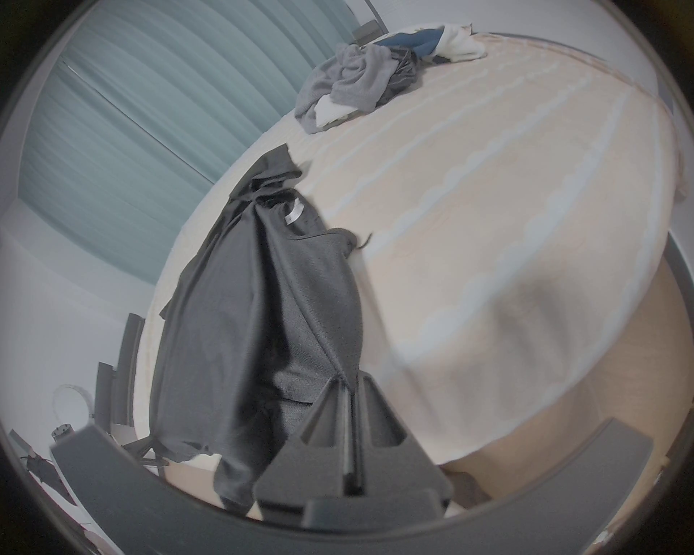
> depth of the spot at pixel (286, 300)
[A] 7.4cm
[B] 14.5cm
B
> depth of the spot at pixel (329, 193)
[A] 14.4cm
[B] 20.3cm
B
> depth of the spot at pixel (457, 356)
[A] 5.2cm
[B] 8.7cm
B
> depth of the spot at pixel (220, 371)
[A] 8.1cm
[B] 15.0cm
B
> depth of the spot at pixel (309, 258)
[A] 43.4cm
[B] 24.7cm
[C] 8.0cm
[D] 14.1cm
D
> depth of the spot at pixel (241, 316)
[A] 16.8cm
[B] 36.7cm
A
